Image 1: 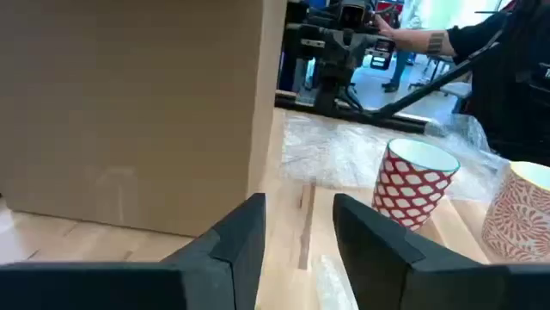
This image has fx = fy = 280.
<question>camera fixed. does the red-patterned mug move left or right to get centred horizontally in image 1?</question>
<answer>left</answer>
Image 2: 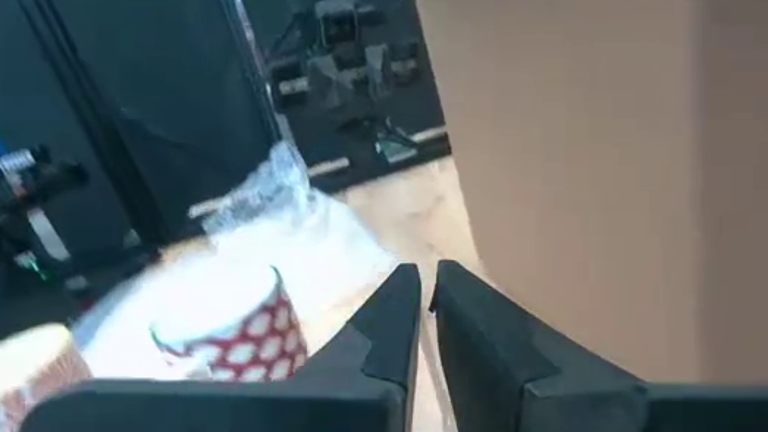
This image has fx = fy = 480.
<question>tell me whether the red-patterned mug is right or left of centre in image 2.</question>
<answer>left</answer>
